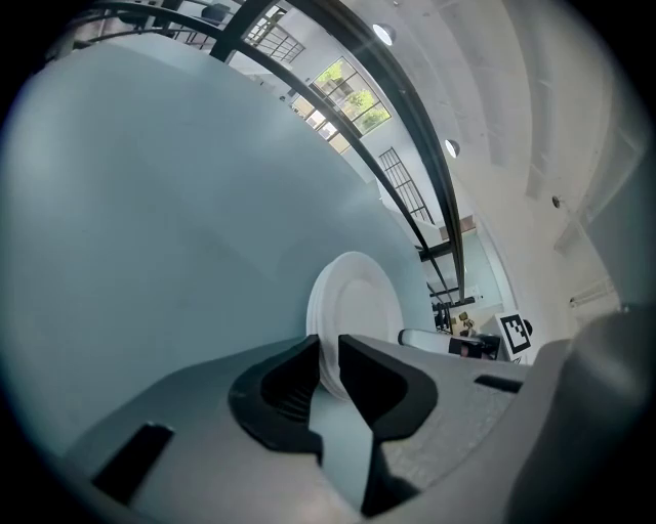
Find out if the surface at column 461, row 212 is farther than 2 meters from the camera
yes
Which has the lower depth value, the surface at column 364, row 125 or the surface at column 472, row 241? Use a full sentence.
Looking at the surface at column 364, row 125 and the surface at column 472, row 241, what sits nearer the lens is the surface at column 472, row 241.
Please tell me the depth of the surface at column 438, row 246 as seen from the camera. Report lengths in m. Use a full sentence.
Seen from the camera, the surface at column 438, row 246 lies at a depth of 0.98 meters.
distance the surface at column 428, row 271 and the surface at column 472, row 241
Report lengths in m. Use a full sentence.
The vector from the surface at column 428, row 271 to the surface at column 472, row 241 has a length of 2.02 meters.
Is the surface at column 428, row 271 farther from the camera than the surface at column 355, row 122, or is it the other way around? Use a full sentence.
Of the surface at column 428, row 271 and the surface at column 355, row 122, the more remote from the camera is the surface at column 355, row 122.
